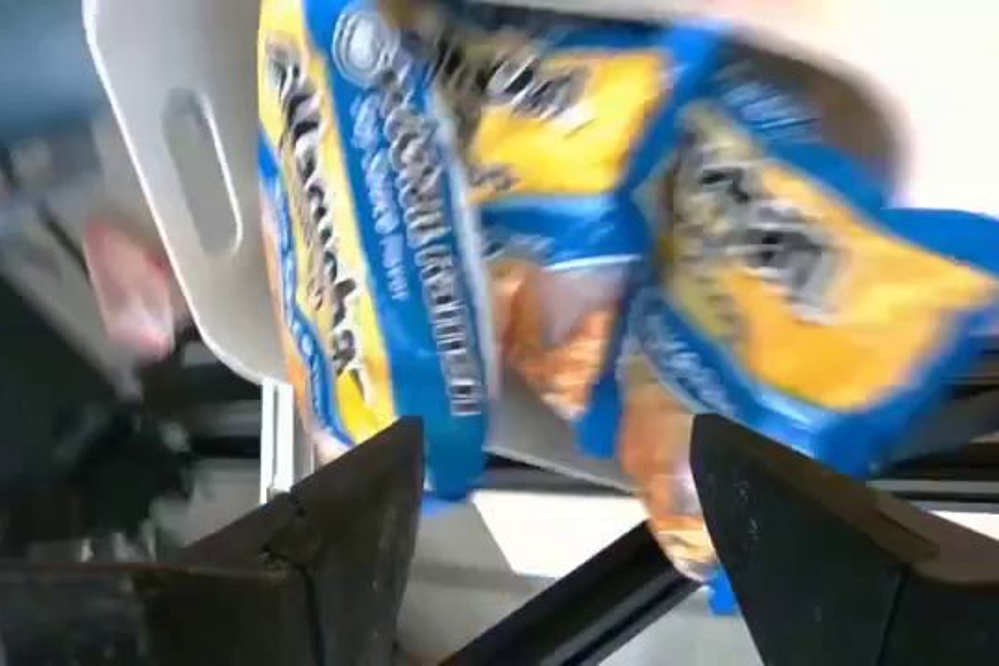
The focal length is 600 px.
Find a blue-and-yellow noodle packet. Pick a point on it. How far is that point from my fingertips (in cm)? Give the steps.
Where the fingertips would meet: pixel (556, 439), depth ≈ 10.9 cm
Blue-and-yellow noodle packet: pixel (822, 295), depth ≈ 10.2 cm
Forward = object depth − fingertip depth = 10.2 − 10.9 = -0.7 cm
Right of the fingertips ≈ 4.5 cm
Down from the fingertips ≈ -2.6 cm
Total distance = √(forward² + right² + down²) = √((-0.7)² + 4.5² + (-2.6)²) = 5.2 cm
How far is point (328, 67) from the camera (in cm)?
13.9
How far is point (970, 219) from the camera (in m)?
0.092
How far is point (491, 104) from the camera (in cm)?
14.4
